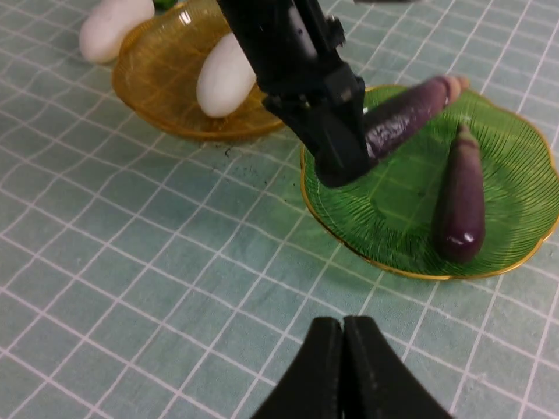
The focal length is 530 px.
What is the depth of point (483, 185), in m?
0.54
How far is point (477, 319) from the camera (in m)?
0.45
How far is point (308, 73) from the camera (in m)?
0.35
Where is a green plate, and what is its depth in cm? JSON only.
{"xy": [374, 213], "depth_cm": 51.8}
